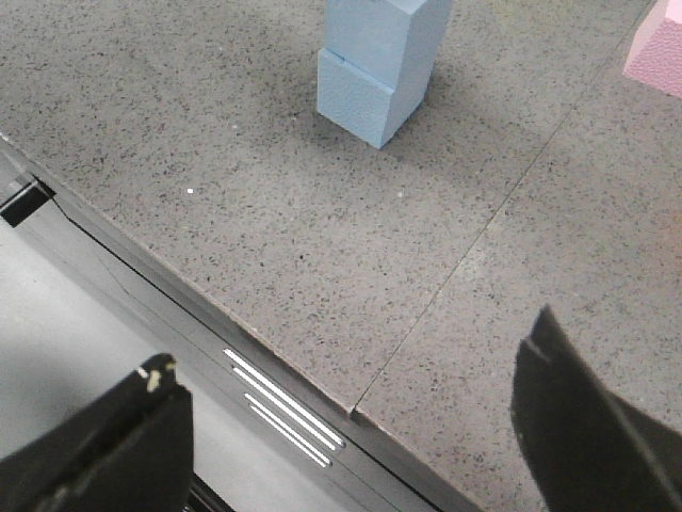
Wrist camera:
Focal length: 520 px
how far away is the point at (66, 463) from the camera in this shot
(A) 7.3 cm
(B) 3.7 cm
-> (A)
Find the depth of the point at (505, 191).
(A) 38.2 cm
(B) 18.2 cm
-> (A)
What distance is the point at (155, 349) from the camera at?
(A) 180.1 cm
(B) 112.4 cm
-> (B)
